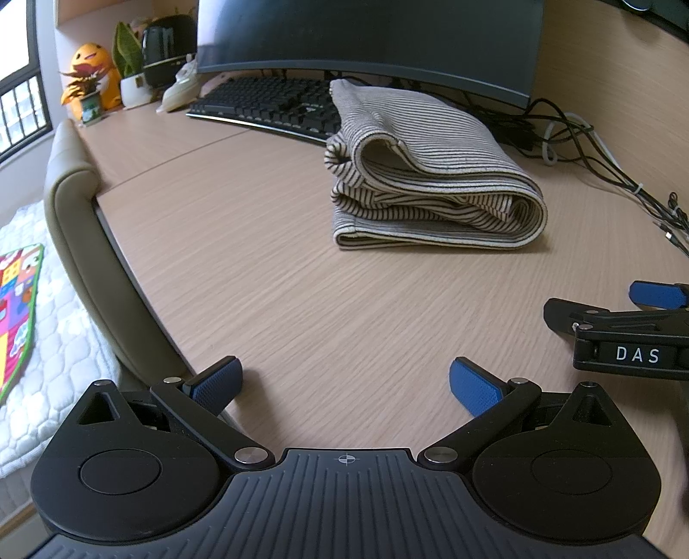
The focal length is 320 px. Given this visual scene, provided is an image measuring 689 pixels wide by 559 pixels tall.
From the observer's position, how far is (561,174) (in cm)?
37.0

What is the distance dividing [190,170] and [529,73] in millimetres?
409

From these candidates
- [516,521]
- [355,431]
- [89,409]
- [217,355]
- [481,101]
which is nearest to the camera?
[516,521]

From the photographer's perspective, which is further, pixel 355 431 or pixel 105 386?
pixel 355 431

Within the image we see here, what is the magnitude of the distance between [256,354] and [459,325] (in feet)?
0.386

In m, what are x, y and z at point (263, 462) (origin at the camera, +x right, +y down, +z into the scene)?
(-0.017, 0.036, 0.061)

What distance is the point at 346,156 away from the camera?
213mm

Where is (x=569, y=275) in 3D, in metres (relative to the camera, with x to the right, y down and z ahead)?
(0.182, -0.013, 0.220)

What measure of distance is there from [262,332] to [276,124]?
14.43 inches

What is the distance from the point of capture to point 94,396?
0.072 meters

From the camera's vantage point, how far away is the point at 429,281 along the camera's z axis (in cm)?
21.3

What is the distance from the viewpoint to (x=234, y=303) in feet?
0.657

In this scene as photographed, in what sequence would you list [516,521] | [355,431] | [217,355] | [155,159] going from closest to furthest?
[516,521]
[355,431]
[217,355]
[155,159]

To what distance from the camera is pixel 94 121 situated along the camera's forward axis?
91.9cm

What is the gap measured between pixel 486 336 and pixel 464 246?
0.083 m

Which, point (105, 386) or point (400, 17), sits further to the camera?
point (400, 17)

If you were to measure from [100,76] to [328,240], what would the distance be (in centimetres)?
170.1

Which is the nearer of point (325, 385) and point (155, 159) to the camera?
point (325, 385)

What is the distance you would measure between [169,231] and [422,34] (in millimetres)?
376

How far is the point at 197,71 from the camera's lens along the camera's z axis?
705 millimetres

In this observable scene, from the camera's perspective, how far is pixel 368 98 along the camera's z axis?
0.246 m

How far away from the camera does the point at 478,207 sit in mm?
231

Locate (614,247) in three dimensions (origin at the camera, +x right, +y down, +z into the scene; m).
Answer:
(0.278, -0.044, 0.251)
